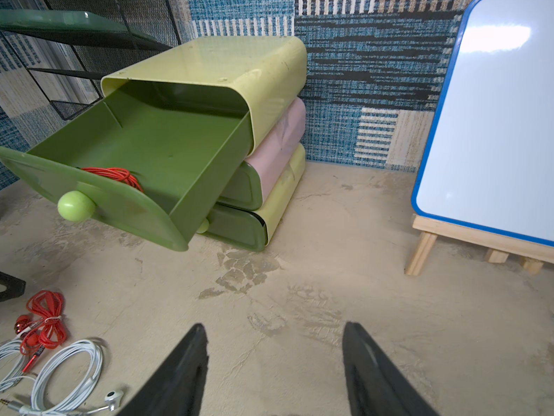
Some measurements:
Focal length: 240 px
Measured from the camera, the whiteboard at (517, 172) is 24.0 cm away.
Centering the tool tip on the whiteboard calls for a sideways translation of 24.4 cm to the right.
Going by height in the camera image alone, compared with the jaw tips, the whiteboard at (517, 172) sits higher.
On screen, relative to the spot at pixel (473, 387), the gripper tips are higher.
